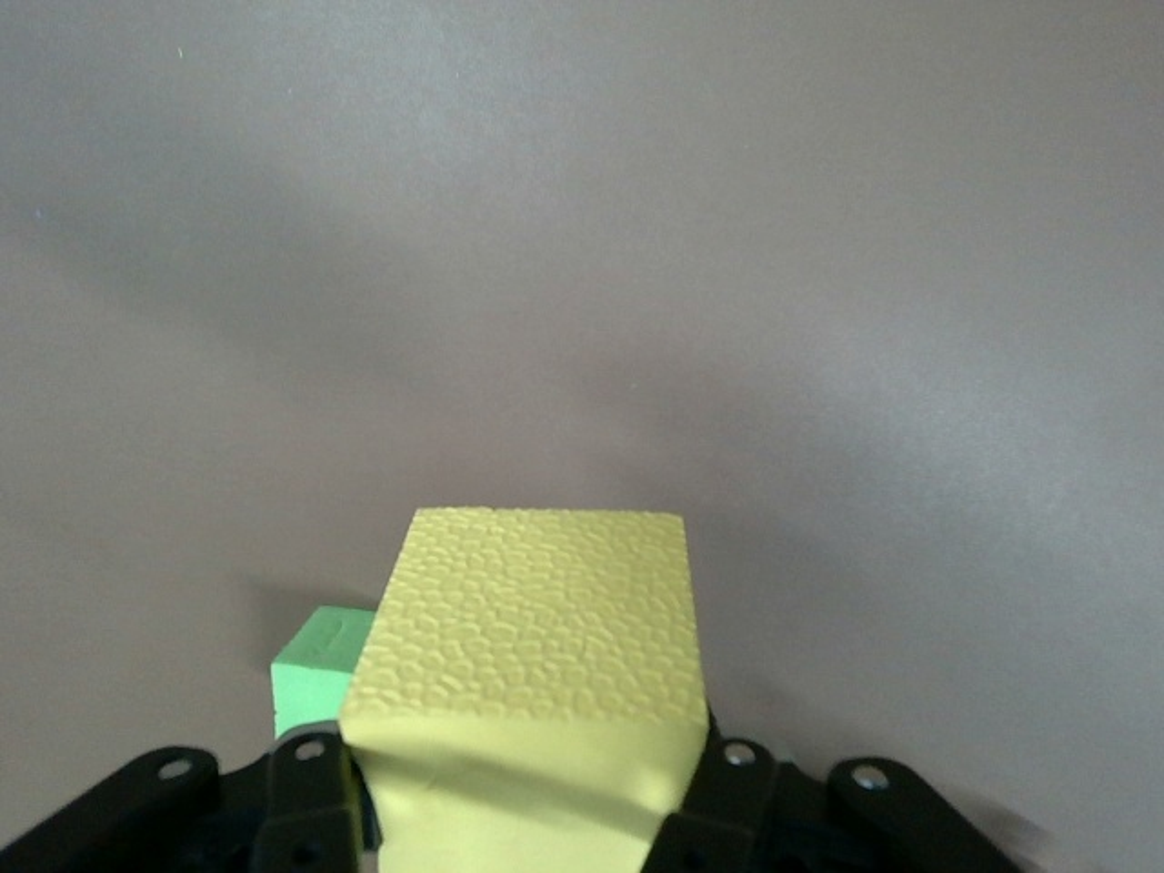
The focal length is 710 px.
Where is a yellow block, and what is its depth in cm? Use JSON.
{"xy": [522, 719], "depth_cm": 11.1}
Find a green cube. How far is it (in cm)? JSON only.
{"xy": [313, 668], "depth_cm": 34.0}
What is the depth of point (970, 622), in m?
0.39
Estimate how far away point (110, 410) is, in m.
0.37
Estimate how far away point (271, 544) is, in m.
0.39
